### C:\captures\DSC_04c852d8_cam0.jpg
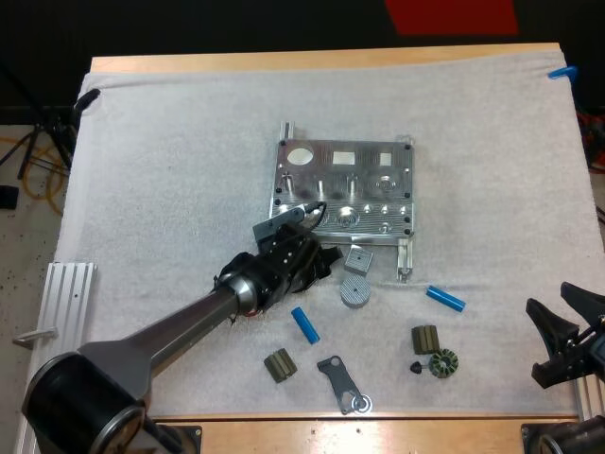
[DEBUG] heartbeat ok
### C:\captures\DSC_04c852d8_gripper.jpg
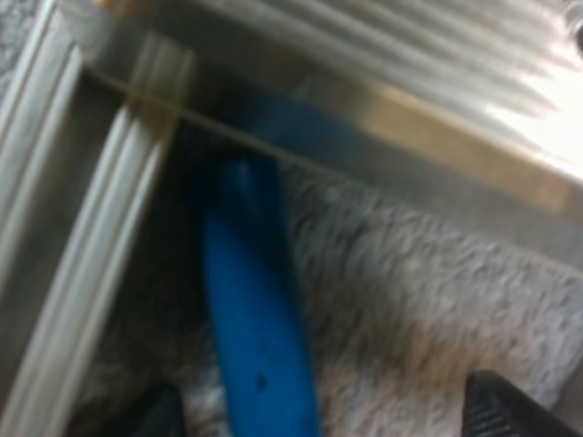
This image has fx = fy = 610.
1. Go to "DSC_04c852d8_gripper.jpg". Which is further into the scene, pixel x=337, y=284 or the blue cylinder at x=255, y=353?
pixel x=337, y=284
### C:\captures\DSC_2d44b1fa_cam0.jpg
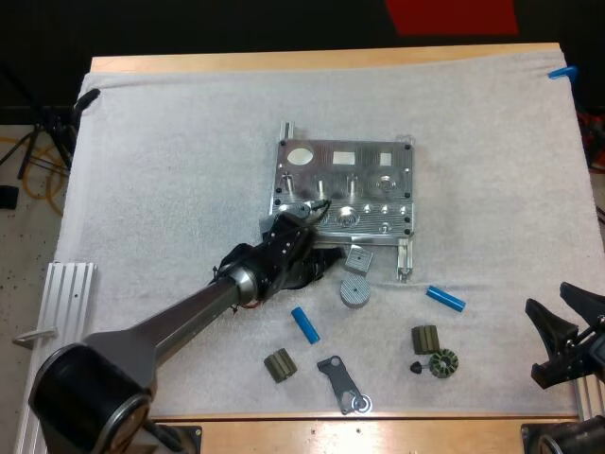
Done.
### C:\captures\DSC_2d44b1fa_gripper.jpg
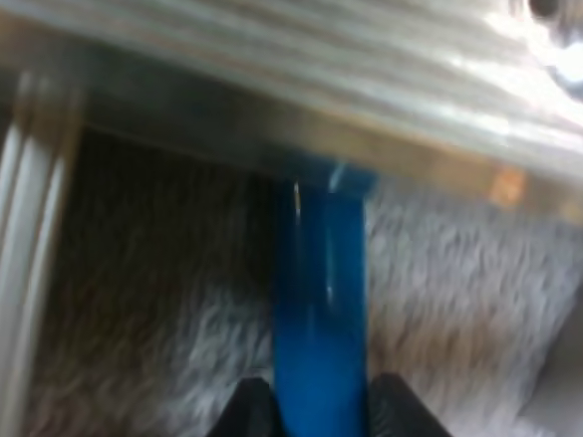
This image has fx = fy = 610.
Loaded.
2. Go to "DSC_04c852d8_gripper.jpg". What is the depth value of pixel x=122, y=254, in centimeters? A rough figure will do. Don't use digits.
nine centimetres
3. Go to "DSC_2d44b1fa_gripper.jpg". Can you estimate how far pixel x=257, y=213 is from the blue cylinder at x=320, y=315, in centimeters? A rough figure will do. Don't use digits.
three centimetres
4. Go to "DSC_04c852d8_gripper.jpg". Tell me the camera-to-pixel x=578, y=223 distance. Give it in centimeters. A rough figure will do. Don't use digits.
nine centimetres
